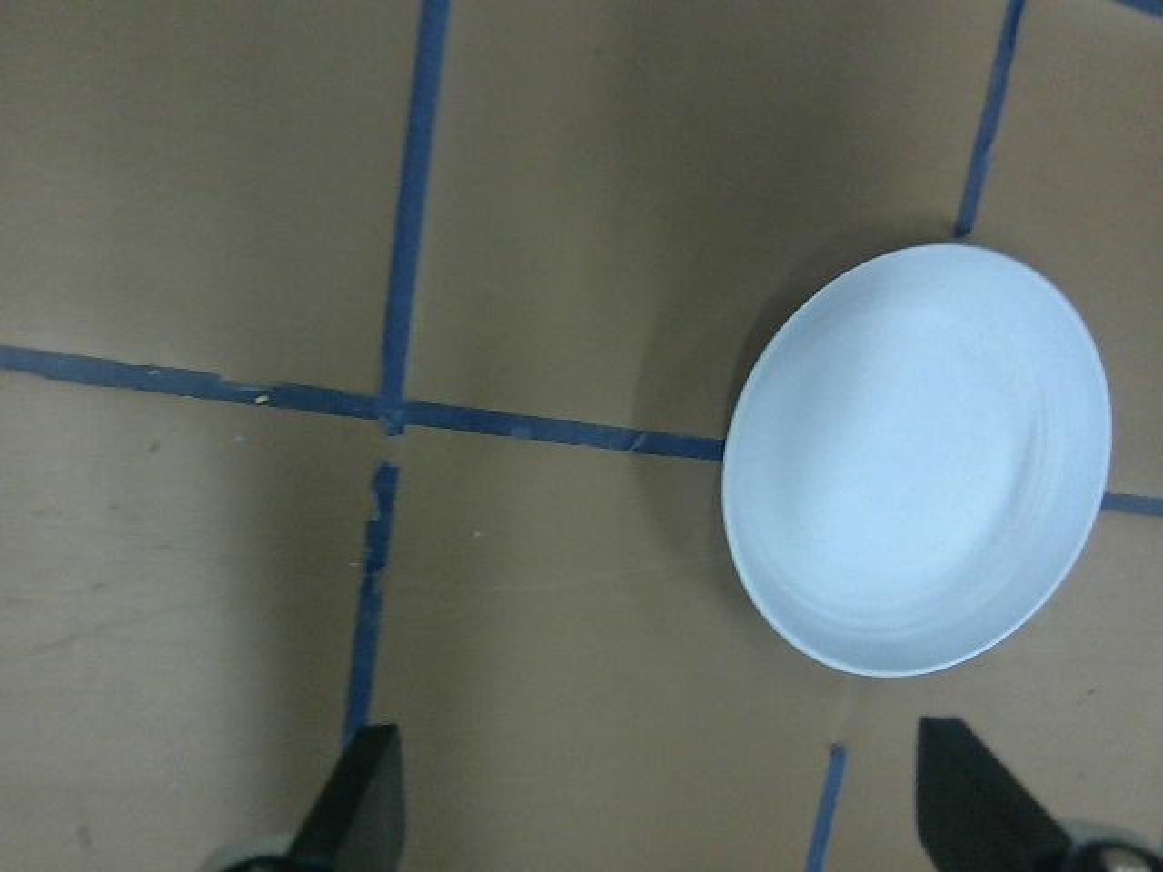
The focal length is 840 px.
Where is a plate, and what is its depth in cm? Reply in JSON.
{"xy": [918, 455], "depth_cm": 40.9}
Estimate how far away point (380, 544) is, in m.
0.365
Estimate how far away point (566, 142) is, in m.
0.347
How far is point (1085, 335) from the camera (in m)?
0.399
